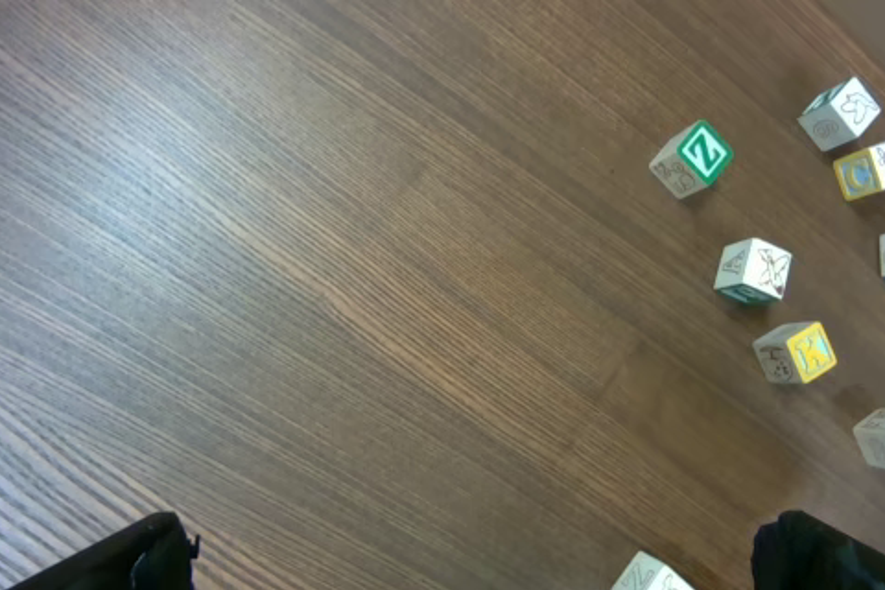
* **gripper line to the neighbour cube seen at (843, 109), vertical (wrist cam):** 3.4 cm up.
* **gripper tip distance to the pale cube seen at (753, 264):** 31.9 cm.
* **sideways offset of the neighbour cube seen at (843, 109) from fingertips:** 23.5 cm right.
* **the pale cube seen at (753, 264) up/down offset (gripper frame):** 4.8 cm down.
